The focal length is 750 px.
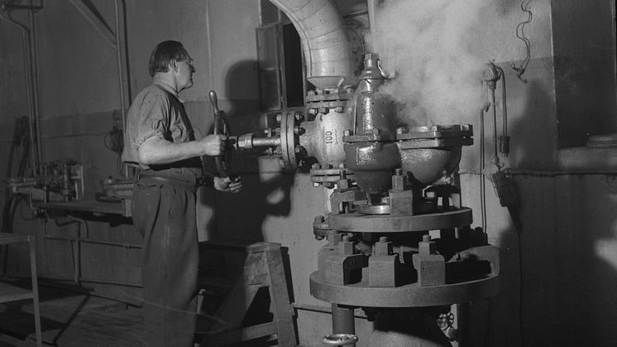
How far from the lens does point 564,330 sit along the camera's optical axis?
292cm

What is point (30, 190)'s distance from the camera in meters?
5.95

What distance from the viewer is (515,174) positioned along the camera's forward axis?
9.81ft

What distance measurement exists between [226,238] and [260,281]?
55cm

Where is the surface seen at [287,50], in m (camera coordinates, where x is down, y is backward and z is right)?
(-0.68, -4.17, -0.12)

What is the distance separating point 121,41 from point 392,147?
3452 millimetres

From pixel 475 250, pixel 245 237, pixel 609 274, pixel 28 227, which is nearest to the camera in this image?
pixel 475 250

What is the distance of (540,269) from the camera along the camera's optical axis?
9.70 ft

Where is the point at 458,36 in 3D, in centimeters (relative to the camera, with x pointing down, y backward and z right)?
(-56, -307, 62)

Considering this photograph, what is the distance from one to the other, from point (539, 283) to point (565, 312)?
0.47 feet

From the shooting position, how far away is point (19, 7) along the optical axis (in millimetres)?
6035

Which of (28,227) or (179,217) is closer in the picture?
(179,217)

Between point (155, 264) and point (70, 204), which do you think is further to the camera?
point (70, 204)

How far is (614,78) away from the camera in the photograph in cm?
312

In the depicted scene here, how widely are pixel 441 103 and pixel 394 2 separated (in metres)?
0.53

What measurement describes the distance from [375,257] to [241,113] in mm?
2456

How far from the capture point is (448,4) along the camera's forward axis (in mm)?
3055

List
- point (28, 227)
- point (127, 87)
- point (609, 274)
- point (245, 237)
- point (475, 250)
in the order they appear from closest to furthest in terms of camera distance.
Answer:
point (475, 250) → point (609, 274) → point (245, 237) → point (127, 87) → point (28, 227)

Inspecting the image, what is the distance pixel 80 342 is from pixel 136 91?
1.74 metres

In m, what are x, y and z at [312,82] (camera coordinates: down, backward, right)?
(-0.38, -3.11, 0.02)

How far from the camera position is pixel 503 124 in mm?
2990

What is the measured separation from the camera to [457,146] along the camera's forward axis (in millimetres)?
2053

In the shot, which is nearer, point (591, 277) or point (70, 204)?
point (591, 277)
